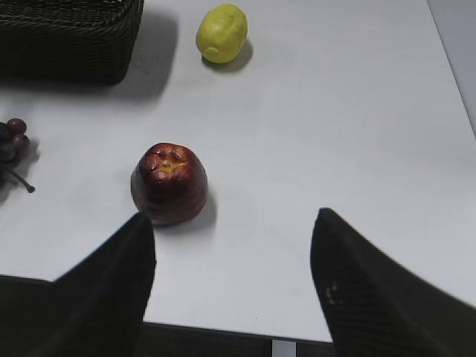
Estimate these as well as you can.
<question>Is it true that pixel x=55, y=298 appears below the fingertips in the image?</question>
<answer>Yes.</answer>
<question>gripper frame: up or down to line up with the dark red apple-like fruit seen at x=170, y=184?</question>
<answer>Down.</answer>
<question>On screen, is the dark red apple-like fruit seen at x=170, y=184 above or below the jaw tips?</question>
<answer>Above.</answer>
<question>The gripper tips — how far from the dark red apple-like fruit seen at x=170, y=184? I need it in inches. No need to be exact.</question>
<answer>Approximately 8 in.</answer>
